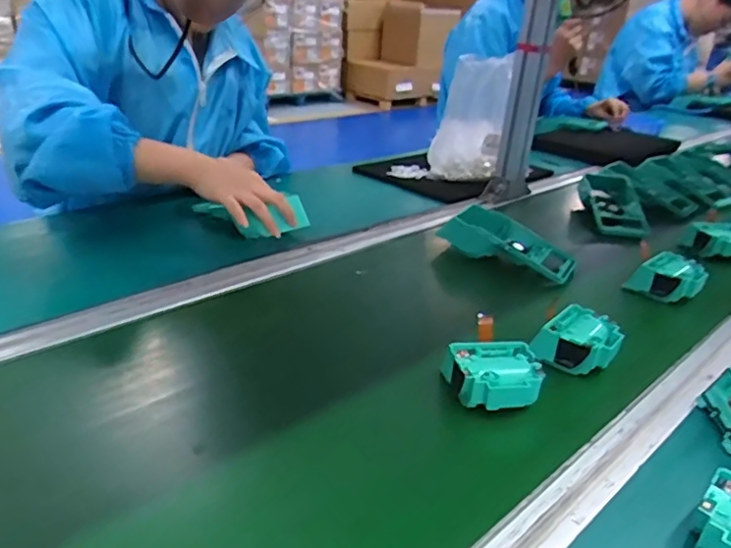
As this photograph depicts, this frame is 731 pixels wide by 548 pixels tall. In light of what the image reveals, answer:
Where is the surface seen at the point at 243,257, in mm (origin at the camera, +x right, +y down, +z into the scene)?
(-165, -22, 786)

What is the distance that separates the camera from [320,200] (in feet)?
3.45

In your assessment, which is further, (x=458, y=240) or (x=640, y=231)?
(x=640, y=231)

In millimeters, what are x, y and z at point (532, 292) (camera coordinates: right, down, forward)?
(229, 25, 803)

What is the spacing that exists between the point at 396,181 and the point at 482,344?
2.115 ft

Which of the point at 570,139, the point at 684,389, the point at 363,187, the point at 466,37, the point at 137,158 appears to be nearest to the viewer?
the point at 684,389

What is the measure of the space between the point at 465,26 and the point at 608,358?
1357mm

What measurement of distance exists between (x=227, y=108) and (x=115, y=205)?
25.2cm

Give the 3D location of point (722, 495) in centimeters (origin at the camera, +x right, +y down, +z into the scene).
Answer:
(23.8, 14.8, 38.9)

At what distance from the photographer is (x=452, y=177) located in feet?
3.67

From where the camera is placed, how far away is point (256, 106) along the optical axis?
1072 millimetres

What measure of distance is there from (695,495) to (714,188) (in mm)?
922

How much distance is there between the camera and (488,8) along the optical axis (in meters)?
1.61

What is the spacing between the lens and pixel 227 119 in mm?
997

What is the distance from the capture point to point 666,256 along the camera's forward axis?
766 millimetres

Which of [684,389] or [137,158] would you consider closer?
[684,389]

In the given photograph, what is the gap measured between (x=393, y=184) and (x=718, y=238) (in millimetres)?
551

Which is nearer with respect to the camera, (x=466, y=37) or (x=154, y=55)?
(x=154, y=55)

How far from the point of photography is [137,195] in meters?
0.92

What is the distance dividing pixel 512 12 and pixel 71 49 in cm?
119.1

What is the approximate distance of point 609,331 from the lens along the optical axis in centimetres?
59.7

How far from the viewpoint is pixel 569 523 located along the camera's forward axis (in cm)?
41.0

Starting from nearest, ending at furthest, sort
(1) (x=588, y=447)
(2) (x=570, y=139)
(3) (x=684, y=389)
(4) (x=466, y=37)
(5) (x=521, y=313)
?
(1) (x=588, y=447) < (3) (x=684, y=389) < (5) (x=521, y=313) < (2) (x=570, y=139) < (4) (x=466, y=37)
